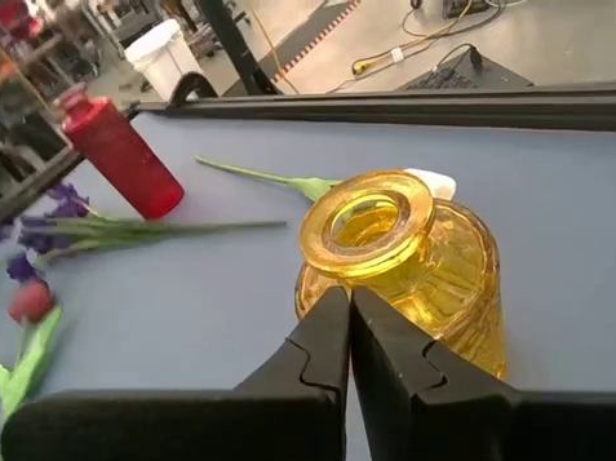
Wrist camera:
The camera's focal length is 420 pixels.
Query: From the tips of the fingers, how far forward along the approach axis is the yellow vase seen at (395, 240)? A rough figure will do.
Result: 0.02 m.
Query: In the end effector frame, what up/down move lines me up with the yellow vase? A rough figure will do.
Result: Up by 0.01 m.
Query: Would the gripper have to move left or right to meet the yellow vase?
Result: Right.
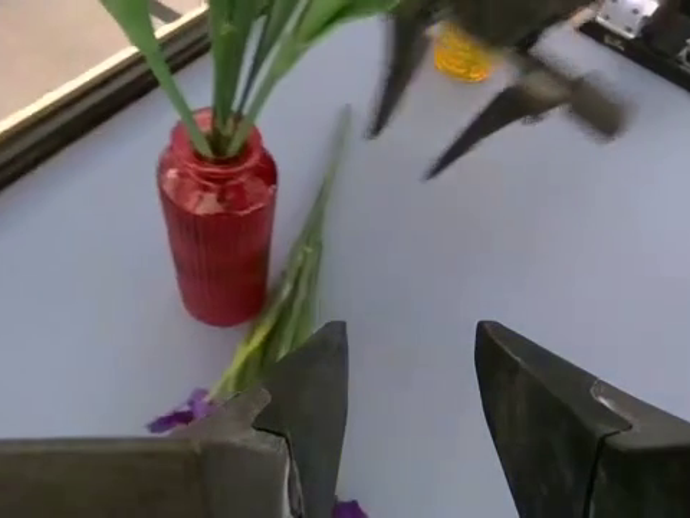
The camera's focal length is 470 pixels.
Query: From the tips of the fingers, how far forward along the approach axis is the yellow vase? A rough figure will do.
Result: 0.39 m.
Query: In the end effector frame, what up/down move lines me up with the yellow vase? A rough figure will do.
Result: Up by 0.09 m.
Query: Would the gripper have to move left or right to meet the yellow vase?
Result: Right.
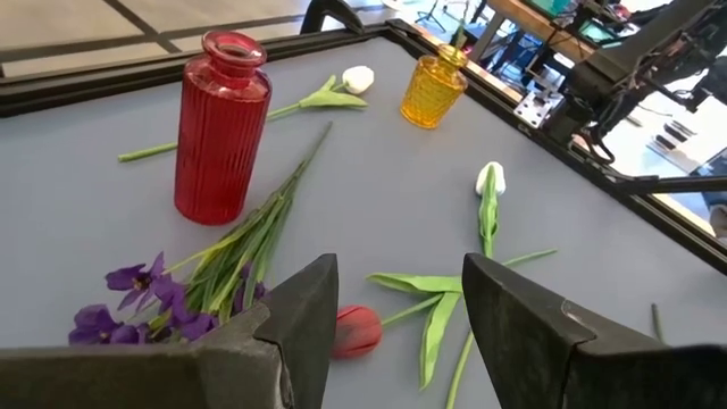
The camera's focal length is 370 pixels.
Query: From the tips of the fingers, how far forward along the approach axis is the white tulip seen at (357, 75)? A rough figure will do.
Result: 0.42 m.
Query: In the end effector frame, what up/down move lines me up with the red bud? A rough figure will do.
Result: Down by 0.10 m.
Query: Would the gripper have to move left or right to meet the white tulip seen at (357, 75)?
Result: Left.
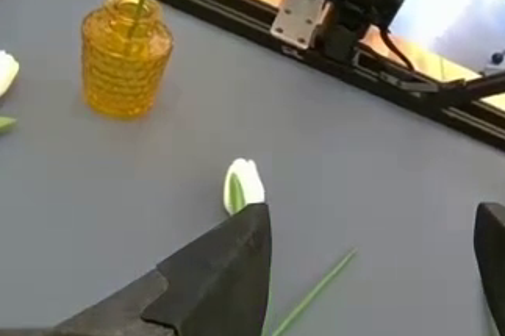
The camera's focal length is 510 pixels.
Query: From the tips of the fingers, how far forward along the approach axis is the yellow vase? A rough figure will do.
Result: 0.31 m.
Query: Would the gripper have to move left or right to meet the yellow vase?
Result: Left.
